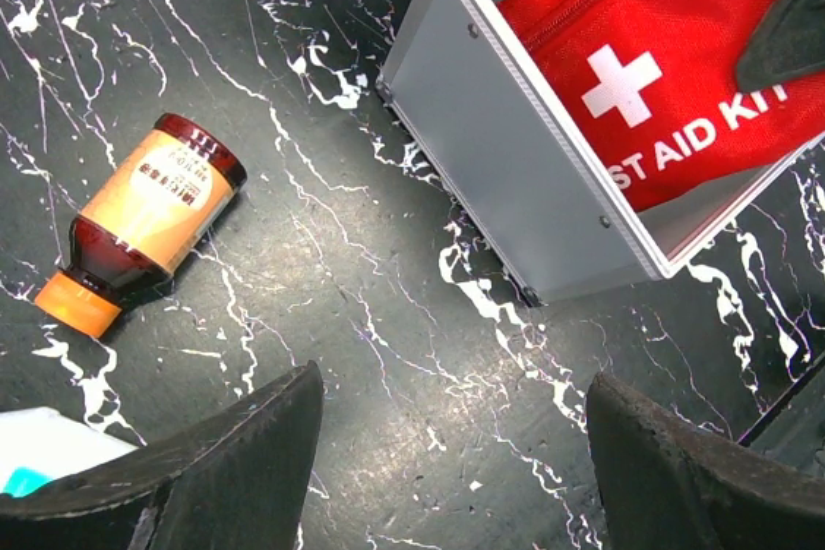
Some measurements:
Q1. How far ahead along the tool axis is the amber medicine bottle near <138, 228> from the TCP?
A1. 9.3 cm

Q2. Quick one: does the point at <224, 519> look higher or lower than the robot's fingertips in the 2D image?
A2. lower

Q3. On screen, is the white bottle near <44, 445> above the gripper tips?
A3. no

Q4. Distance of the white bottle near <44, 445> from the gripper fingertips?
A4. 17.4 cm

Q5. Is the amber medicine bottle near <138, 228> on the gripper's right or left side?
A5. left

